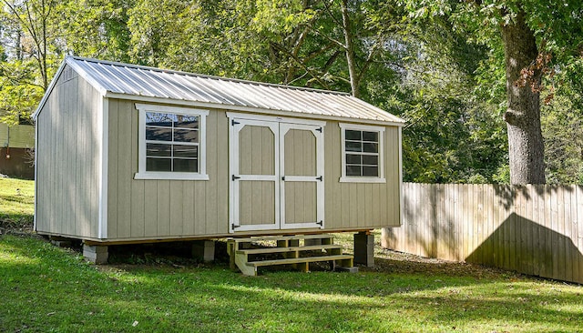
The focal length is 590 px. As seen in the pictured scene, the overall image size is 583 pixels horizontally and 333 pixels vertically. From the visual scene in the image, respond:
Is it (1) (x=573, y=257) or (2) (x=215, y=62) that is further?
(2) (x=215, y=62)

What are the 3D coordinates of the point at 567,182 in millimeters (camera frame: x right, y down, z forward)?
(10748, 622, 22953)

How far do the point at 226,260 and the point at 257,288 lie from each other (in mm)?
2566

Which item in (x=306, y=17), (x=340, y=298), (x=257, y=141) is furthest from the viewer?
(x=306, y=17)

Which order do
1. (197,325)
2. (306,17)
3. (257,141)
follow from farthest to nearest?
(306,17) → (257,141) → (197,325)

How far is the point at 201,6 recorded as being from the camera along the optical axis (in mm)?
17891

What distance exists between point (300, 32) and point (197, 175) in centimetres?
1133

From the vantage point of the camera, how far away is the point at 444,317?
6.86 meters

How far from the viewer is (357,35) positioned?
59.7 feet

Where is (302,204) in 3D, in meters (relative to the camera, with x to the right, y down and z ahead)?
(0.20, 0.68, 10.55)

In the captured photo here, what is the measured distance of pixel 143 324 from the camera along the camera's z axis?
5961 millimetres

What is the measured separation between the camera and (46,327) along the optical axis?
18.5 ft

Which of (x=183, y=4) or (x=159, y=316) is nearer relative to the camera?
(x=159, y=316)

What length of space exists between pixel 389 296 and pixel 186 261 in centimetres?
364

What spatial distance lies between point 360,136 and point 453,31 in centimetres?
695

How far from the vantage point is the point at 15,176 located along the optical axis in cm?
2486

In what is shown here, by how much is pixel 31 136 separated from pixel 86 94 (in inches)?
738

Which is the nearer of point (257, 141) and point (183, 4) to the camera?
point (257, 141)

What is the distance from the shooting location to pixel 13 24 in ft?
51.8

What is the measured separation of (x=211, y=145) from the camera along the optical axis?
9.48 m

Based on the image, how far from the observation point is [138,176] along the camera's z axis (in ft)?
28.5

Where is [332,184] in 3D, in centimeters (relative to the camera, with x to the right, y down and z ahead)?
(77, 33, 1090)

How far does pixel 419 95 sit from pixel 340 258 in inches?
358
